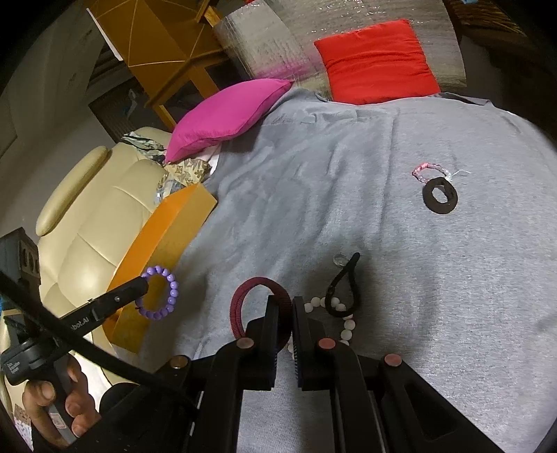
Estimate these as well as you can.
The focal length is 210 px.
Question: Please report the distance between the lens and pixel column 214, row 171. Reply in plain English.
Answer: Estimated at 61.6 centimetres.

Question: How far away from the viewer does pixel column 335, row 269 sit? Reply in plain English.
Answer: 21.5 centimetres or so.

Question: How far does pixel column 171, row 112 lie from the point of view of this shot? Reply in plain English.
Answer: 90.6 centimetres from the camera.

Question: Which object lies further away from the lens, pixel column 162, row 214 or pixel column 300, row 253? Reply in plain English.
Answer: Pixel column 162, row 214.

